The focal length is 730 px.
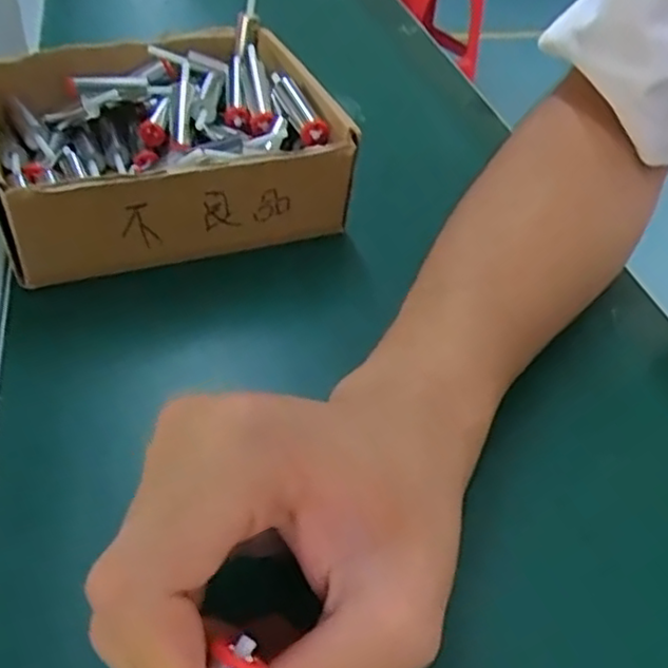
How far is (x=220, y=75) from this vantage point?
405mm

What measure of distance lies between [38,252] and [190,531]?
200 mm

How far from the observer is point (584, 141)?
0.324 metres

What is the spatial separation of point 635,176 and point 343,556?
0.790 feet

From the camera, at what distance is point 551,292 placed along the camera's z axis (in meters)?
0.295

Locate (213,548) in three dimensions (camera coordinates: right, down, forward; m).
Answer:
(-0.025, 0.045, 0.153)

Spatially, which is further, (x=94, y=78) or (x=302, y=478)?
(x=94, y=78)

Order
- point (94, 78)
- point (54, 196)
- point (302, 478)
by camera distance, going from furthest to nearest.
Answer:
point (94, 78)
point (54, 196)
point (302, 478)

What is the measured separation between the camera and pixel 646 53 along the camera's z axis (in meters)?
0.296

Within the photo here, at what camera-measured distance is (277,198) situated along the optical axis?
34.0 centimetres

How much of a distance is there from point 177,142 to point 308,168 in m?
0.090

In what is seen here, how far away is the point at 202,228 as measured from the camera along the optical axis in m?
0.335

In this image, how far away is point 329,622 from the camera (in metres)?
0.173

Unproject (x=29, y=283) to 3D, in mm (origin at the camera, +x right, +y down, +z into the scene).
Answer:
(-135, -22, 318)

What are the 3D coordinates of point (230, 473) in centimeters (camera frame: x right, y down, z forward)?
(-2.2, 3.0, 15.7)

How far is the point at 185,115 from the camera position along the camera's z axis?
0.382m

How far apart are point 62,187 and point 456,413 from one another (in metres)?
0.179

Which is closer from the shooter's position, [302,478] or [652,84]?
[302,478]

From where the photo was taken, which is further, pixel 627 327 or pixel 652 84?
pixel 627 327

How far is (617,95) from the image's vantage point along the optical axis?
316mm

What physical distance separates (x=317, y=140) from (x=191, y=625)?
10.25 inches

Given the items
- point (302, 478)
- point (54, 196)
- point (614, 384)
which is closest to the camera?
point (302, 478)

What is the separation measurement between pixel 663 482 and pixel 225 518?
0.222m
